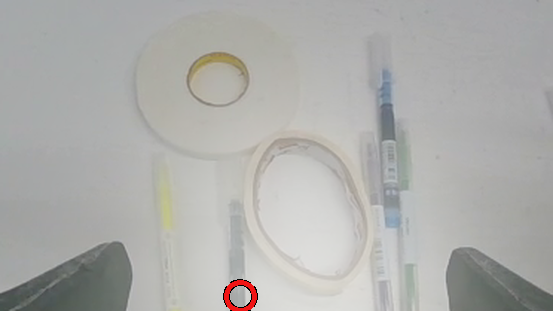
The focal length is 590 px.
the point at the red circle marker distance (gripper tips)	20.2 cm
